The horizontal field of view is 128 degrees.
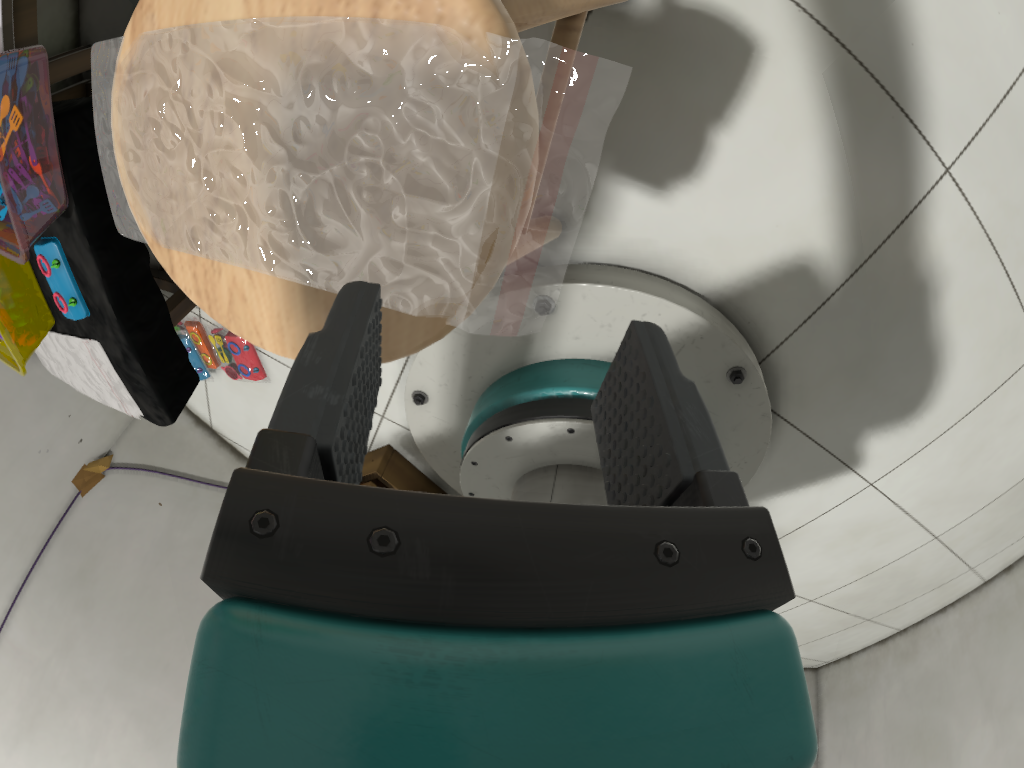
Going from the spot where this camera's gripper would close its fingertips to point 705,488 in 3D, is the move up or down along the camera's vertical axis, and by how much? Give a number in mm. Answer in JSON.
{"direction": "down", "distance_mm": 30}

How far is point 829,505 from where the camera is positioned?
70.0cm

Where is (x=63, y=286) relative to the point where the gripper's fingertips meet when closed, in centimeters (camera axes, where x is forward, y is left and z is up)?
(20.0, 49.9, 10.0)

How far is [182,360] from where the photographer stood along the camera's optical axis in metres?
0.48

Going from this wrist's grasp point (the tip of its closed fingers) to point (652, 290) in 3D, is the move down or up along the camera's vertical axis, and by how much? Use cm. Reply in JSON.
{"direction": "up", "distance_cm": 9.1}

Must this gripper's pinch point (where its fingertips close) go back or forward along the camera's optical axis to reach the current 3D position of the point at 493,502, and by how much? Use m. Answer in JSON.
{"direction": "back", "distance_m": 0.063}

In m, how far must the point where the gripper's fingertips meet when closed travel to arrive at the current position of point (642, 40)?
0.38

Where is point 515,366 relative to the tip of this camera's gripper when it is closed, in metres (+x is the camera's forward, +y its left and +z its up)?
(0.439, -0.008, 0.013)

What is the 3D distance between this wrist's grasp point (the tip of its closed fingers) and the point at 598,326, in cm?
39.0

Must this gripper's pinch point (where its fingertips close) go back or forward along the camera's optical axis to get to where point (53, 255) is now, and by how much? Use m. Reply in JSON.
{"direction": "forward", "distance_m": 0.173}

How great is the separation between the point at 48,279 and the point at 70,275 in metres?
0.05

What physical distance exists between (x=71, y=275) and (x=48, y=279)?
47 mm

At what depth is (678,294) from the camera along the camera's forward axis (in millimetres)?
479

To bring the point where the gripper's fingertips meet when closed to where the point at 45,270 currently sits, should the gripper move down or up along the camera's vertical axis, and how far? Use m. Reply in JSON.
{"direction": "up", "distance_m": 0.120}

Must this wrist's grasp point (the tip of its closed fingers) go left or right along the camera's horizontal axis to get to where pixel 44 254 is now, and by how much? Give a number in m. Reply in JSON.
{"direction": "left", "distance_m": 0.505}

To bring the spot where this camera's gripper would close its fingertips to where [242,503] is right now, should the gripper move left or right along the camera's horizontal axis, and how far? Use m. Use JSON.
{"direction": "left", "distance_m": 0.036}

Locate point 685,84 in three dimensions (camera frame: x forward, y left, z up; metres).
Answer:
(0.346, -0.163, 0.281)

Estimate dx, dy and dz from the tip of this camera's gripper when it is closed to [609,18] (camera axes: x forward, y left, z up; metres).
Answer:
(0.188, -0.093, 0.324)

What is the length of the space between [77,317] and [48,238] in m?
0.10

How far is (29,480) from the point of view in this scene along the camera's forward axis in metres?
0.51
